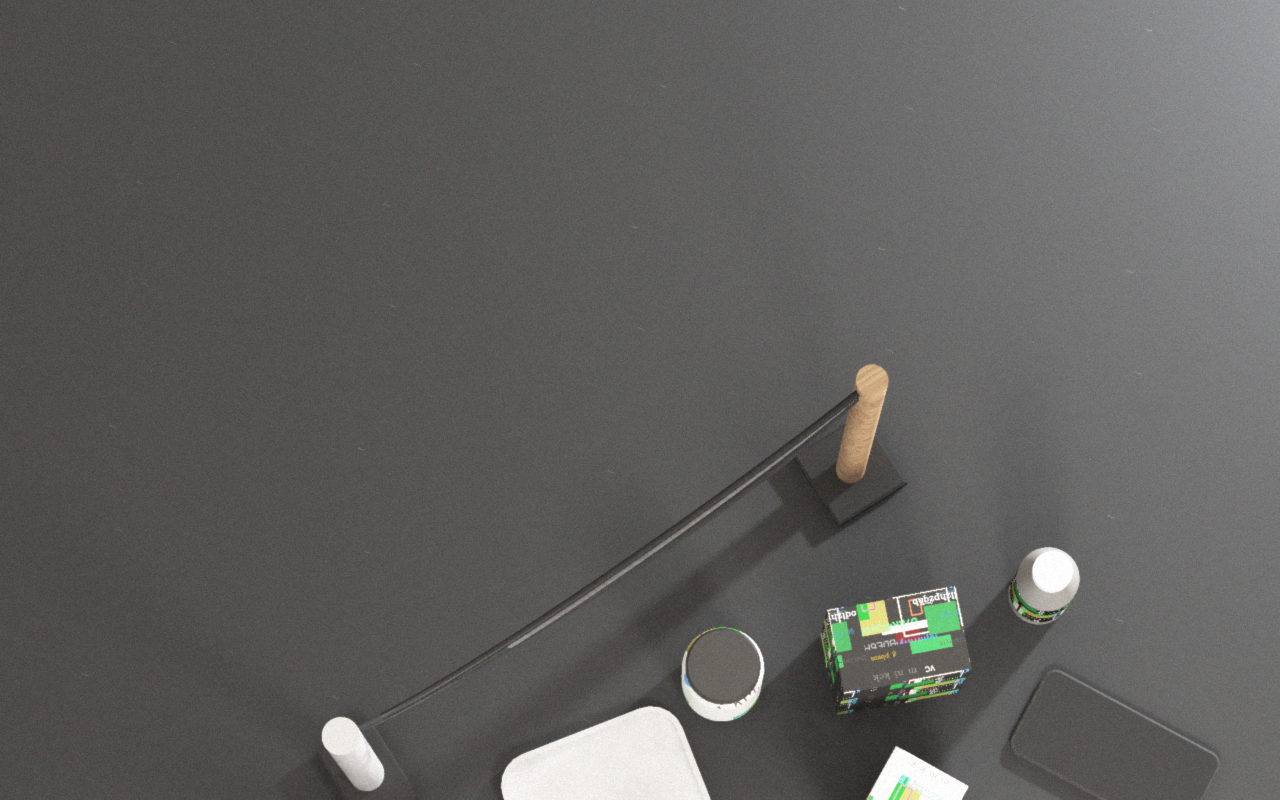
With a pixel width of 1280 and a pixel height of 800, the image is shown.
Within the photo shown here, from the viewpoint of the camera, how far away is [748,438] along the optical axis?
380.6 centimetres

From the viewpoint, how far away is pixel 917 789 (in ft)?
11.889

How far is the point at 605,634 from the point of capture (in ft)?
12.402

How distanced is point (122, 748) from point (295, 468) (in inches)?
10.24

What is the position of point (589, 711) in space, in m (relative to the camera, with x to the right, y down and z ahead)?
(-0.040, 0.246, 3.770)

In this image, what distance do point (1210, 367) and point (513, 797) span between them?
65.2 cm

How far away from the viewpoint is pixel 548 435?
12.490ft

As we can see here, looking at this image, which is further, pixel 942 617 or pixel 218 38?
pixel 218 38

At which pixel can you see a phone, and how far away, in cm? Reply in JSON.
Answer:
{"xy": [1109, 746], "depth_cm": 375.5}

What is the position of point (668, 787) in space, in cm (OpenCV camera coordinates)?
(2.2, 30.4, 375.7)

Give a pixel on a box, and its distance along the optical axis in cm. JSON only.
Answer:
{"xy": [895, 650], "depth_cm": 361.3}

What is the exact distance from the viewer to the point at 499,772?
3.763 meters

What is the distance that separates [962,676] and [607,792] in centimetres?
30.8

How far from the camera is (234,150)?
12.622 ft

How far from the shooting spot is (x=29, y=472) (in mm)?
3805

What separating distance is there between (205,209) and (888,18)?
0.571 meters

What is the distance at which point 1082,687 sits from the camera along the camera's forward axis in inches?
148.14
